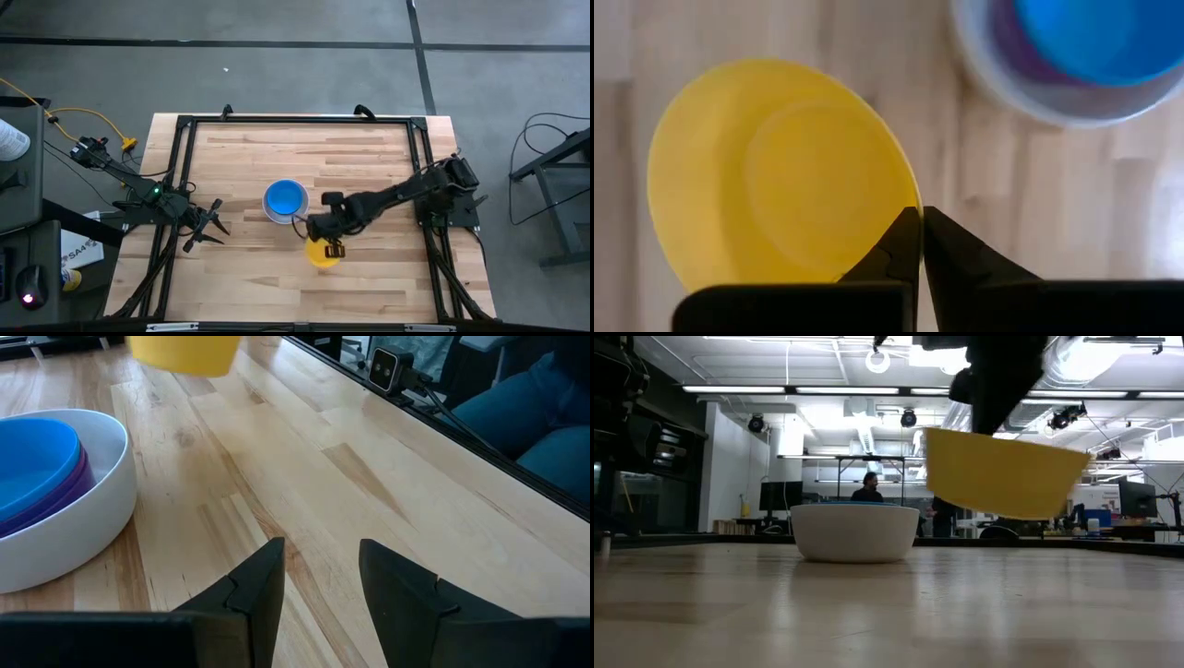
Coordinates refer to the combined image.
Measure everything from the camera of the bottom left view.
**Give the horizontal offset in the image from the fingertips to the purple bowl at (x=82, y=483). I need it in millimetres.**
Approximately 163 millimetres left.

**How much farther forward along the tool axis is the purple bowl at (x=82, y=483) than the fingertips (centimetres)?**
Around 10.5 centimetres to go.

